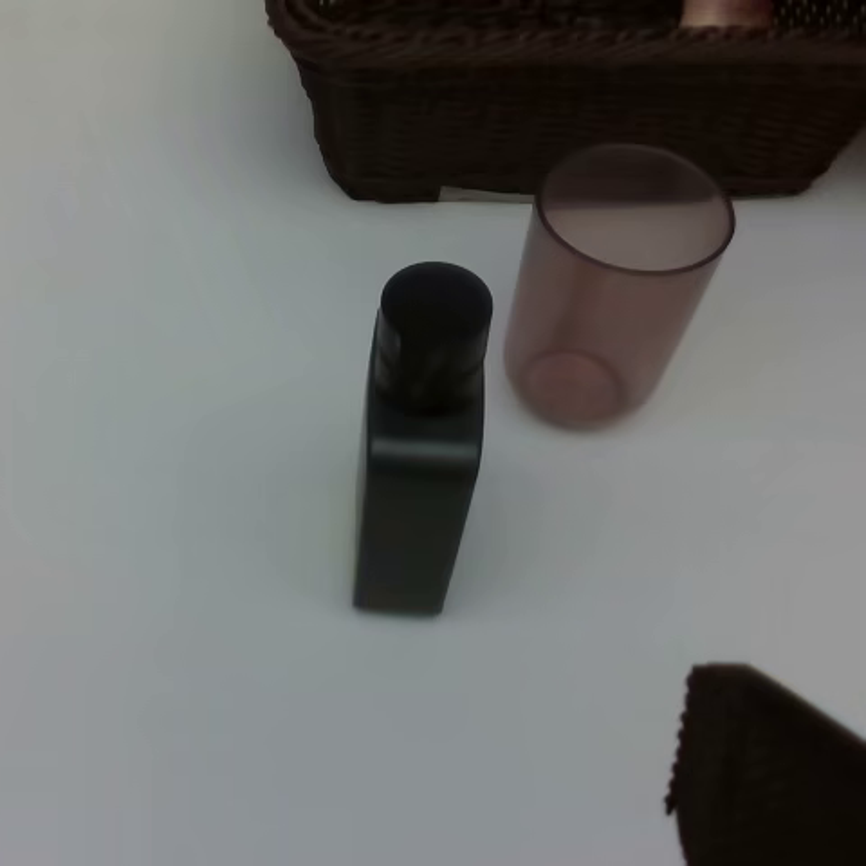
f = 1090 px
In its own frame, the gripper should go toward the dark brown basket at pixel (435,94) by 55 millimeters right and 29 millimeters up.
The off-center distance of the dark pump bottle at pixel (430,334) from the gripper centerline is 34 millimeters right.
The gap between the jaw tips and the mauve cup is about 319 millimeters.
For the fingertips to be even with the dark brown basket, the arm must advance 361 millimeters.
The gripper's remaining advance to be level with the dark pump bottle is 180 millimeters.
